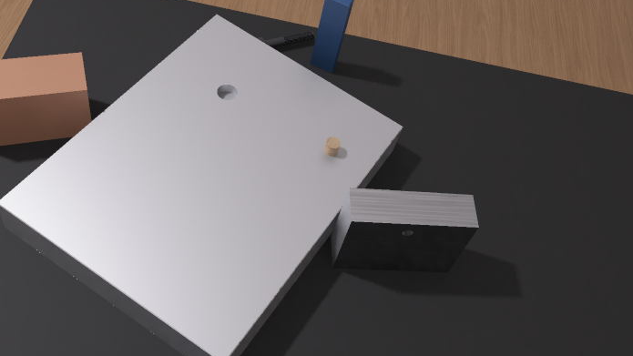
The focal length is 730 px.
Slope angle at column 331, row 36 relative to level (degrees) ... 90°
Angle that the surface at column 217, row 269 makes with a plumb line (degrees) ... 90°
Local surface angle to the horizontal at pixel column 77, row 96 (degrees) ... 89°
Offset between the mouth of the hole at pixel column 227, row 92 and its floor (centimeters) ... 0.7 cm
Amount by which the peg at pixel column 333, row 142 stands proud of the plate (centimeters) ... 0.8 cm
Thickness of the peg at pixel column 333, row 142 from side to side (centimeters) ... 0.8 cm
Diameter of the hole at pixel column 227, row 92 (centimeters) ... 1.2 cm
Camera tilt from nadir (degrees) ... 34°
